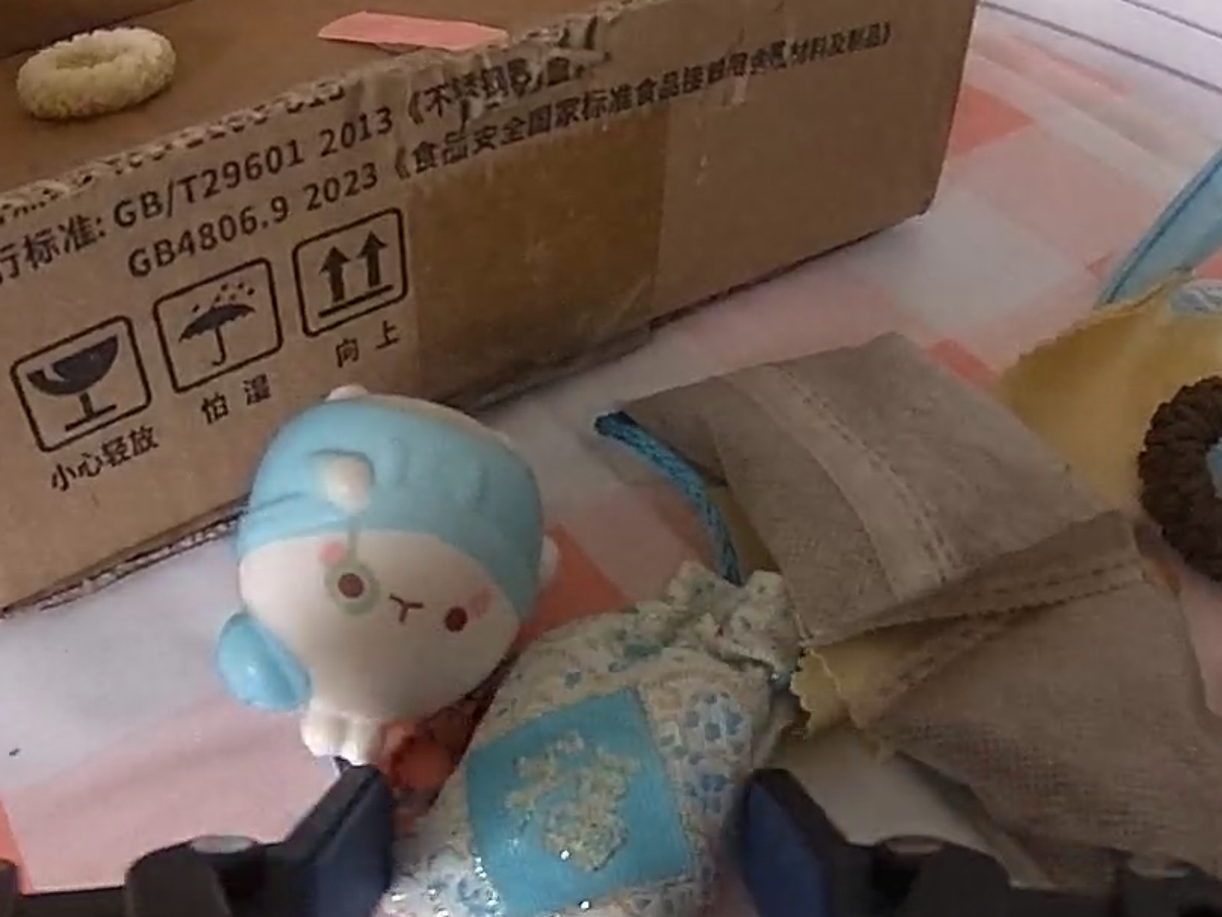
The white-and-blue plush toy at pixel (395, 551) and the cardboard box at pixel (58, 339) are 6.2 cm apart.
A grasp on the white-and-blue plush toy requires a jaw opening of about 4.3 cm.
